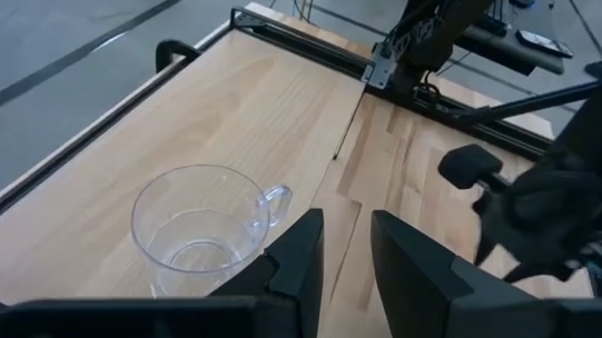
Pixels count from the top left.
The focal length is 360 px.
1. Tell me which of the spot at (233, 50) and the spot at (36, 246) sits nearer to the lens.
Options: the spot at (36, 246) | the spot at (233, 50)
the spot at (36, 246)
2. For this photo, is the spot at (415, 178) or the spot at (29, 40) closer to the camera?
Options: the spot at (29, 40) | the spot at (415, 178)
the spot at (415, 178)
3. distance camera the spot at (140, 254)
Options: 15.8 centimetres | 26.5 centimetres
26.5 centimetres
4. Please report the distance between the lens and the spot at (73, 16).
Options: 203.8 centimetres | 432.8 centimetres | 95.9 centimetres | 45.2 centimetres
203.8 centimetres
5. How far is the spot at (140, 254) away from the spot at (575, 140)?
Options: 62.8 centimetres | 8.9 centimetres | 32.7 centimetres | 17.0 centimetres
32.7 centimetres
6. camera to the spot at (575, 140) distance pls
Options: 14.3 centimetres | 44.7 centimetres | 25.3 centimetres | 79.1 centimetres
25.3 centimetres
